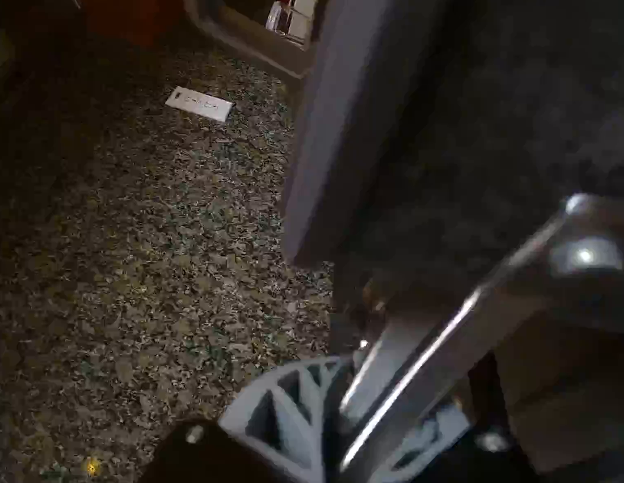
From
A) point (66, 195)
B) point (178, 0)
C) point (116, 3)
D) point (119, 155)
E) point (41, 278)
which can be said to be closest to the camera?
point (41, 278)

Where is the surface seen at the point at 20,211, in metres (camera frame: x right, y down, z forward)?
(-0.381, -0.040, 0.494)

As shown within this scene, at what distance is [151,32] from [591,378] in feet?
3.159

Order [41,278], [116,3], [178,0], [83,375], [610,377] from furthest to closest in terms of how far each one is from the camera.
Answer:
[178,0]
[116,3]
[41,278]
[83,375]
[610,377]

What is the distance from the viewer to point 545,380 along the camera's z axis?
0.480 feet

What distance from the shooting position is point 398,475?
70mm

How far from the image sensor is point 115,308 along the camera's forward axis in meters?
0.456

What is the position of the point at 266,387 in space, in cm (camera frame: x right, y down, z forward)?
(-1.1, 3.4, 9.2)

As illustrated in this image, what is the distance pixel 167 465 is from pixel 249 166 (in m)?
0.642

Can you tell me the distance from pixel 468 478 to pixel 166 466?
0.056 metres

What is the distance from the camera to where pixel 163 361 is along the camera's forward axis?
43.4 centimetres

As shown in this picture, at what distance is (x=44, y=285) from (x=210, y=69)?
0.589 meters

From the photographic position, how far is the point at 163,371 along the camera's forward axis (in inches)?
16.83

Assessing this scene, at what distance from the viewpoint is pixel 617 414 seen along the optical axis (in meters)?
0.108

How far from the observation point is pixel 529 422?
149 millimetres

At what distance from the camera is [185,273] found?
1.687 ft

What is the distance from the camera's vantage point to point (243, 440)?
7.7cm

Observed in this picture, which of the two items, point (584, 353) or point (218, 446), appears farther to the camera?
point (584, 353)

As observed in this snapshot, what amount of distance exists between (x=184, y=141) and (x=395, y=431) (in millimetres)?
679

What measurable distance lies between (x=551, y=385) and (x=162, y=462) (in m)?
0.142

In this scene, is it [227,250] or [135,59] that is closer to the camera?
[227,250]

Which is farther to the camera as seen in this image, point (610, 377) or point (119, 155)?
point (119, 155)

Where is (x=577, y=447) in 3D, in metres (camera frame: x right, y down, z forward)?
(0.091, 0.071, 0.120)
